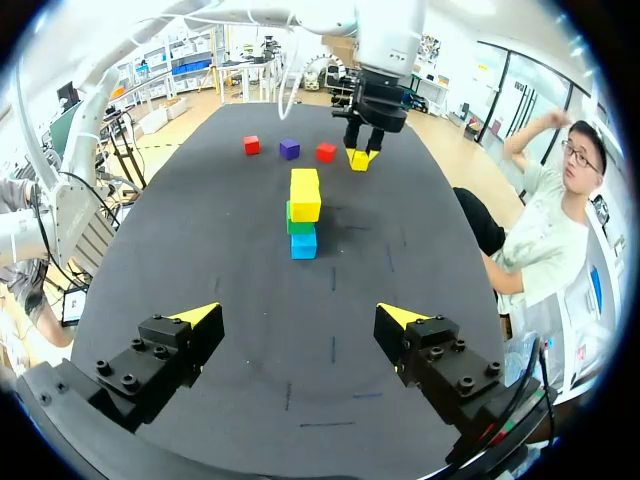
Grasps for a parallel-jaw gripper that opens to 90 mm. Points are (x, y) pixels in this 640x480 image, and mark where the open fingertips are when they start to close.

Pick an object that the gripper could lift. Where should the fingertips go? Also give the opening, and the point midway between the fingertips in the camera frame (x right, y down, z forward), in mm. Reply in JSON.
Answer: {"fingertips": [[240, 150], [264, 146]], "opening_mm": 52, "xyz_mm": [-119, -184, 421]}

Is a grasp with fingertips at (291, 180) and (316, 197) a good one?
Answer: No

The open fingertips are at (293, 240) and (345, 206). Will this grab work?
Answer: No

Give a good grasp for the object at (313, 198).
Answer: [[282, 203], [324, 204]]

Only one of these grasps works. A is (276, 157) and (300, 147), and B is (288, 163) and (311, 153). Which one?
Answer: A

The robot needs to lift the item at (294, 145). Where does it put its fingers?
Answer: [[271, 156], [305, 149]]

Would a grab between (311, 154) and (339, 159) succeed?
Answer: Yes

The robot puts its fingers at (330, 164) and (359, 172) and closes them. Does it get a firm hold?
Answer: No

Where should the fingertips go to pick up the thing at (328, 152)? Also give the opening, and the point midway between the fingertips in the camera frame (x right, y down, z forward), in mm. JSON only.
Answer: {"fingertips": [[310, 155], [340, 157]], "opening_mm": 63, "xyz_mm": [37, -158, 414]}

